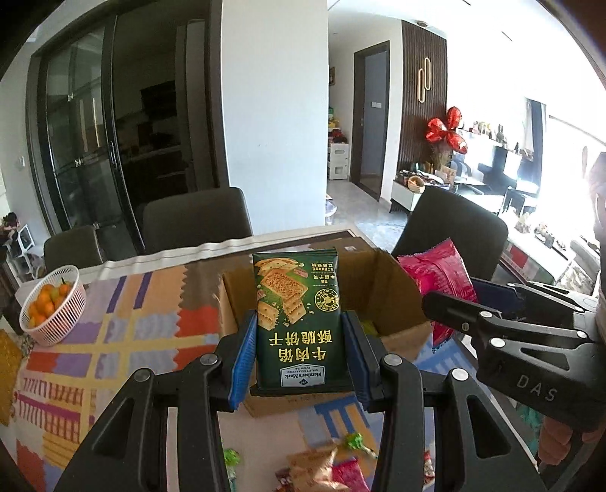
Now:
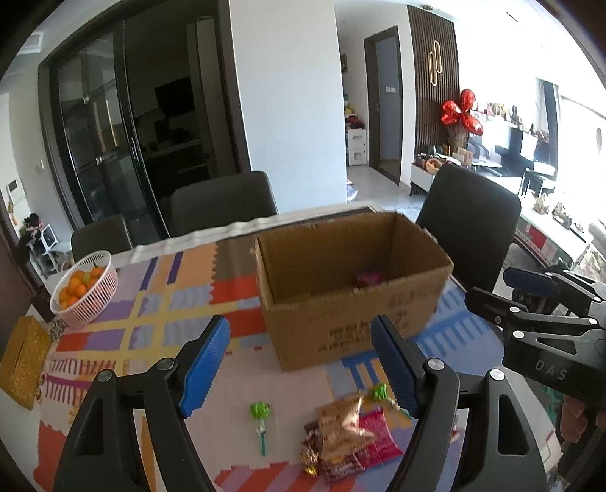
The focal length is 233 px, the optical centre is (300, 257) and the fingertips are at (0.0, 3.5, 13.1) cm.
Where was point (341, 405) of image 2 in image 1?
[314, 456]
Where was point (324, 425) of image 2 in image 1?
[296, 475]
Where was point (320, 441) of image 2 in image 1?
[292, 489]
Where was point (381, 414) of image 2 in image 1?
[356, 464]
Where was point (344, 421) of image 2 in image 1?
[316, 475]
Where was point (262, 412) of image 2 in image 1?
[231, 460]
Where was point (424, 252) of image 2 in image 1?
[407, 298]
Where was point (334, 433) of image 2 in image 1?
[306, 485]
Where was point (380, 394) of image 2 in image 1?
[355, 444]
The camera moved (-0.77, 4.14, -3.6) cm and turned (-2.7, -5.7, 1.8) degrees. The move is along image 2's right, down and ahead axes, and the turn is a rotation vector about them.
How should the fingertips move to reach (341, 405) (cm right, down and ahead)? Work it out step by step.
Match in image 1: (314, 456)
Lens distortion: too large to triangulate
Depth by eye ≈ 23.9 cm
Right of the camera ≈ 5.0 cm
Down from the camera ≈ 18.0 cm
From the fingertips = (right, down, depth) - fingertips = (5.0, 18.0, 23.9) - (0.0, 3.5, 13.1) = (5.0, 14.5, 10.8) cm
Between the fingers? no
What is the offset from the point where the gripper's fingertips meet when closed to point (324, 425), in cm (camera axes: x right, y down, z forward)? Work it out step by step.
Match in image 1: (296, 475)
Lens distortion: too large to triangulate
Depth by eye ≈ 22.0 cm
Right of the camera ≈ 2.9 cm
Down from the camera ≈ 19.6 cm
From the fingertips = (right, down, depth) - fingertips = (2.9, 19.6, 22.0) - (0.0, 3.5, 13.1) = (2.9, 16.1, 8.9) cm
Between the fingers? no
